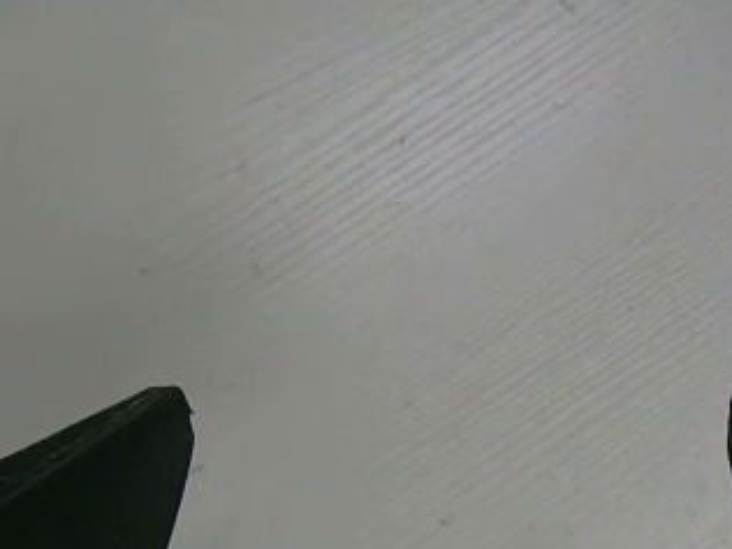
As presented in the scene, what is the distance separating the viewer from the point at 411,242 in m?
0.304

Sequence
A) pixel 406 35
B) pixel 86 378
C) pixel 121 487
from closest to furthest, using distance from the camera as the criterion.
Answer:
1. pixel 121 487
2. pixel 86 378
3. pixel 406 35

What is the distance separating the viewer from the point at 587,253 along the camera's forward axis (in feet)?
1.010

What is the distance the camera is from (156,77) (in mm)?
305

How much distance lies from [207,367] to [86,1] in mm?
124

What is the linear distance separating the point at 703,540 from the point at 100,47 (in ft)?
0.848

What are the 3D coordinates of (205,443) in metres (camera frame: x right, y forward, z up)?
(-0.050, 0.291, -0.053)

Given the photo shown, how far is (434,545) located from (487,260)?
0.096 metres

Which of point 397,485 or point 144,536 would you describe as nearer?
point 144,536

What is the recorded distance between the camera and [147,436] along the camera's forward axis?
0.139m

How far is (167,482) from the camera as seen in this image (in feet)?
0.482

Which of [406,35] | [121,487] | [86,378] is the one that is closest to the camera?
[121,487]

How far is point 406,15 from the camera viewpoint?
1.032ft

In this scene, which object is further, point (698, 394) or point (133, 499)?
point (698, 394)

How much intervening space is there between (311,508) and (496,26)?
0.175 meters

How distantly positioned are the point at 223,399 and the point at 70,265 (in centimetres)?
6.3

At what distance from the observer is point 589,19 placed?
0.319 m

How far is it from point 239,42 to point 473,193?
0.300 ft

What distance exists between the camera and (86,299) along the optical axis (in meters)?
0.294

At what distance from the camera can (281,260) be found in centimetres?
30.0

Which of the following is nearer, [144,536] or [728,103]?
[144,536]

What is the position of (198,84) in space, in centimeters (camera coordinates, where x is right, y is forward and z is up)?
(-5.3, 30.6, 6.1)

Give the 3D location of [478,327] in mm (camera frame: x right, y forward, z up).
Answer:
(38, 302, -18)
